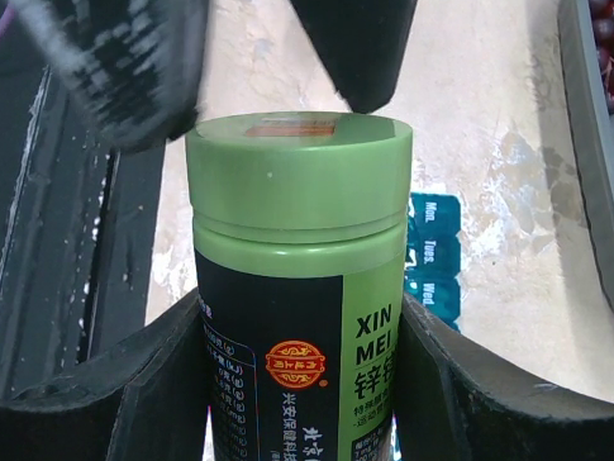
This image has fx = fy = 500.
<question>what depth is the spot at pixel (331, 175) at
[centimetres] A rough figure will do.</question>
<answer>Roughly 9 centimeters.</answer>
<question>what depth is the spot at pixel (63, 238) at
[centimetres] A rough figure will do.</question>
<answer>Roughly 35 centimeters.</answer>
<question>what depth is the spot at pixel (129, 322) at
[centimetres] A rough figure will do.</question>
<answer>Roughly 34 centimeters.</answer>
